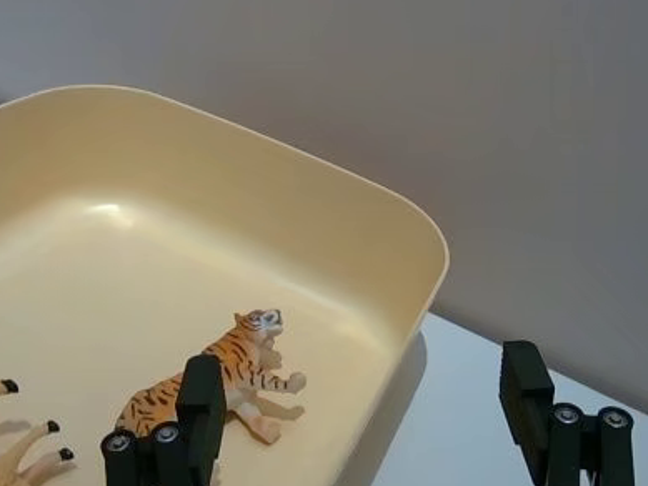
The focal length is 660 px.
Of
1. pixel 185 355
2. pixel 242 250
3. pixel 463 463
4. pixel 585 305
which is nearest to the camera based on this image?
pixel 463 463

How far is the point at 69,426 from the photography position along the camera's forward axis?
0.969 ft

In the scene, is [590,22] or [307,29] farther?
[307,29]

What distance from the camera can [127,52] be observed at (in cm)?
41.4

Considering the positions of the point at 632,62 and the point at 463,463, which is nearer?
the point at 632,62

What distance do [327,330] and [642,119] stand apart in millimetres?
193

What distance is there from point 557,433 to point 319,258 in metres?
0.235

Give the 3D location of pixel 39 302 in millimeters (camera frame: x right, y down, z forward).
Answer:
(-147, 31, 345)

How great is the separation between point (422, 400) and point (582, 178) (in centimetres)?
13.9

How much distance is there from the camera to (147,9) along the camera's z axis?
390 mm

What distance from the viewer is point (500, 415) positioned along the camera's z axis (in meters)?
0.337

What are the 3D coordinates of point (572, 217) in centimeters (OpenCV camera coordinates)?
(13.0, -1.4, 33.7)

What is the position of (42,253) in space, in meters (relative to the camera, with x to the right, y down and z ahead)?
(-0.157, 0.006, 0.371)

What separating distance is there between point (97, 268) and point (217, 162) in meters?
0.089

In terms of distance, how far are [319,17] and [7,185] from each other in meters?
0.194

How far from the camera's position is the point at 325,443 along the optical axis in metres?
0.311

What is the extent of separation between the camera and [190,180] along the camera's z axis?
15.18 inches

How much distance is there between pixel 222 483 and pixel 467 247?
0.184 m

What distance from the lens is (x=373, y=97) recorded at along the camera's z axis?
0.353 m

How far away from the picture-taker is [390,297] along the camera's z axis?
35.7cm

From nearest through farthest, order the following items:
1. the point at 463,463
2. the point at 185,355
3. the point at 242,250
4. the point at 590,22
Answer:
the point at 590,22
the point at 463,463
the point at 185,355
the point at 242,250

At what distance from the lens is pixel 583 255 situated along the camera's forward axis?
0.345m

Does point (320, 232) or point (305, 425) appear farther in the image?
point (320, 232)
